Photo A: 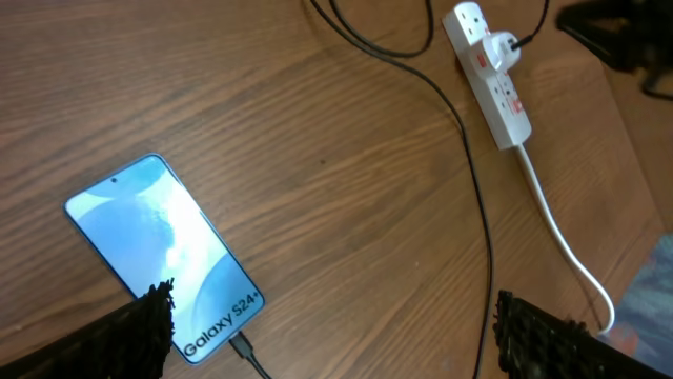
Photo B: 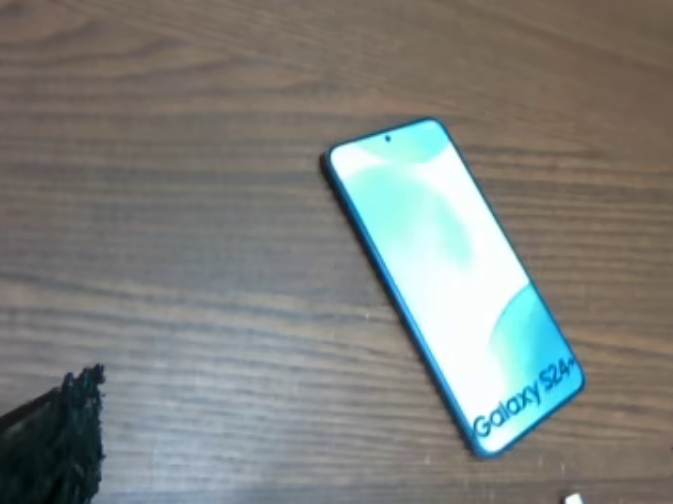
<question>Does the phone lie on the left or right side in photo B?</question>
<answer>right</answer>
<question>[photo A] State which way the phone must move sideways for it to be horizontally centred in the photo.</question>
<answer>right</answer>
